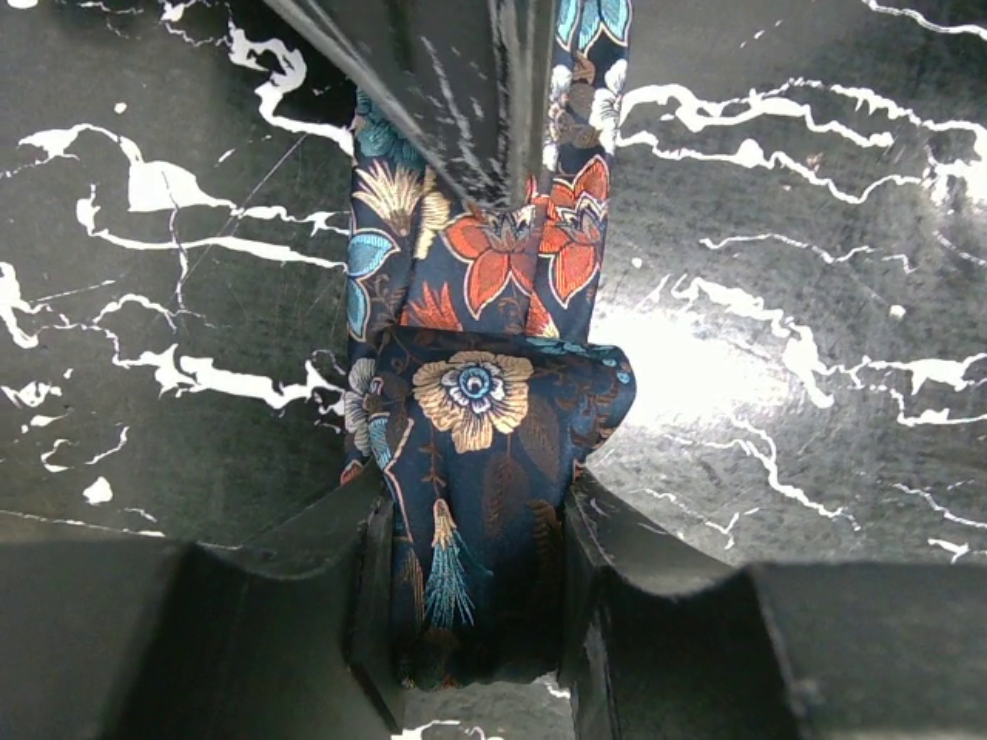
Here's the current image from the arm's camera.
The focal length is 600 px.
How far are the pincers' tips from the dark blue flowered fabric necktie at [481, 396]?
Around 3.9 centimeters
